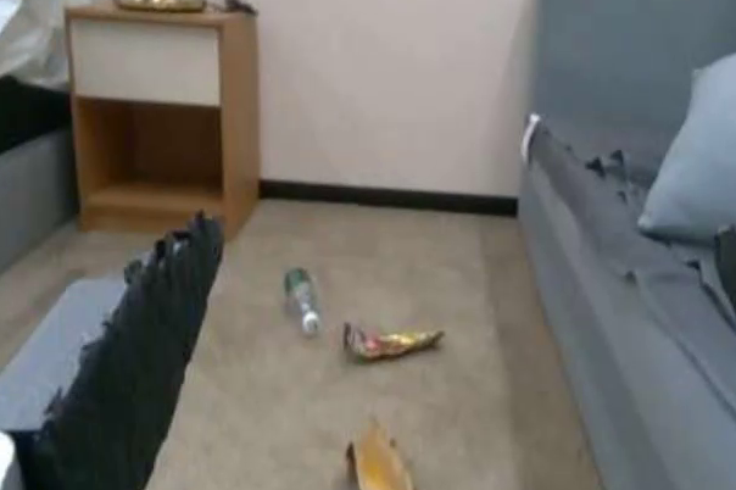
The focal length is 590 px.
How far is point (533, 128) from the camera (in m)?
1.47
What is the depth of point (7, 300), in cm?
124.7
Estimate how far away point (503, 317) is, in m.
1.35
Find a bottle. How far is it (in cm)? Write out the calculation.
Position in the image: (296, 284)
Edges: (294, 268), (311, 335)
Apparent size = sqrt((311 - 294)^2 + (335 - 268)^2) = 69 px
Physical size: about 14.1 cm
Depth = focal length * physical size / apparent size = 590 * 14.1 / 69 = 120.6 cm
